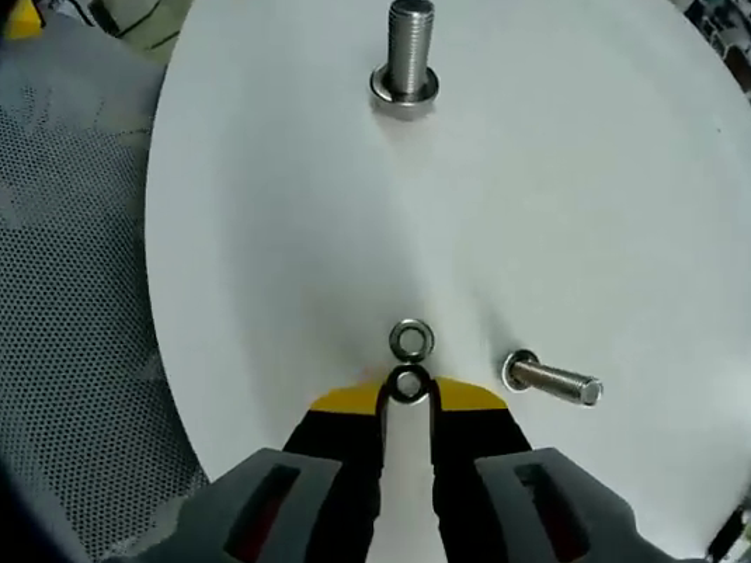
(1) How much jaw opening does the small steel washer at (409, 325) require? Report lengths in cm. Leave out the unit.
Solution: 2.0
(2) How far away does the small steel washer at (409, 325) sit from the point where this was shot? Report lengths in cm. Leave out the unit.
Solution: 13.1
